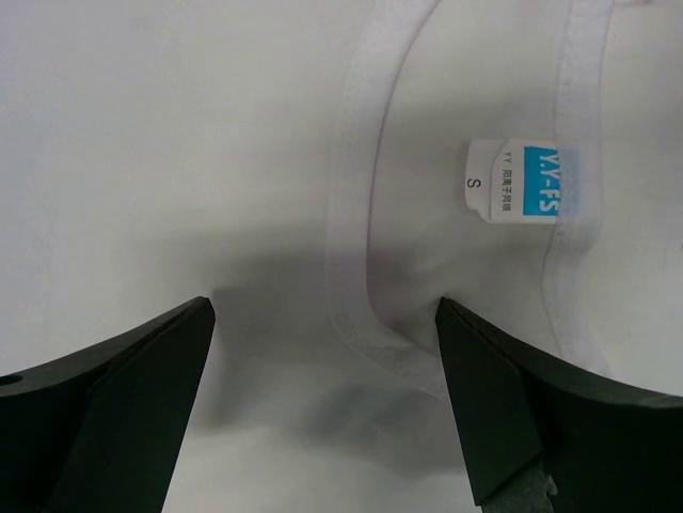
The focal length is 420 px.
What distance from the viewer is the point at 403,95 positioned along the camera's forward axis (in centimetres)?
12.9

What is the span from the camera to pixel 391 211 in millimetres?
141

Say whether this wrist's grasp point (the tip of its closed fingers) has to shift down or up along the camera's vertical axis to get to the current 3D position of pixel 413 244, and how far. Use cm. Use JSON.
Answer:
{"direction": "up", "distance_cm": 2.3}

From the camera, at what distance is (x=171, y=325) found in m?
0.115

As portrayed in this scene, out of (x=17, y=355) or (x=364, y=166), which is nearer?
(x=364, y=166)

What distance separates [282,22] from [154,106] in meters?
0.049

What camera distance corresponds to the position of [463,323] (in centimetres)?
12.2

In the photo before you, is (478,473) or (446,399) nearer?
(478,473)

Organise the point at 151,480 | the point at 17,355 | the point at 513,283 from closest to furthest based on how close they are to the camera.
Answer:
the point at 151,480, the point at 513,283, the point at 17,355

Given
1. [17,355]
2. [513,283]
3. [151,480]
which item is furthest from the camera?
[17,355]

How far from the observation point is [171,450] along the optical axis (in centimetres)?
11.5

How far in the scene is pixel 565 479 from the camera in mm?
67

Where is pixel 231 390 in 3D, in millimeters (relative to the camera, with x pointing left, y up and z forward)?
(45, -51, 168)

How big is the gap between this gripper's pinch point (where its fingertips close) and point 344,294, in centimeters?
0.9

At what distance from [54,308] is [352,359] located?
0.117 m

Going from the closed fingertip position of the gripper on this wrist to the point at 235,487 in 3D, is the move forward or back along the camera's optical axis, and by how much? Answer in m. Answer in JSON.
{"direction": "forward", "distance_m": 0.035}

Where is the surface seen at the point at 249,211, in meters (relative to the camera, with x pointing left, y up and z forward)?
(0.032, 0.018, 0.144)

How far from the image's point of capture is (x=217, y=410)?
0.562ft

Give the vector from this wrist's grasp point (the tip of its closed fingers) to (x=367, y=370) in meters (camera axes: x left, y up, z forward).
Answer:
(-0.016, -0.025, 0.012)

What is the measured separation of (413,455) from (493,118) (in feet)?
0.438

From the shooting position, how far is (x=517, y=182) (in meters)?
0.135

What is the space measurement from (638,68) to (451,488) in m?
0.169

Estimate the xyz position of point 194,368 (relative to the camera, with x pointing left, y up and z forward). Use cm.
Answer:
(4.7, -3.3, 13.2)

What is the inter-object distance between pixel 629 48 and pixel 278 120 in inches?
4.21

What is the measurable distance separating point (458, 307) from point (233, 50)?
107 millimetres

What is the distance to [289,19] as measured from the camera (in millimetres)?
124

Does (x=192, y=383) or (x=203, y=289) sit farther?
(x=203, y=289)
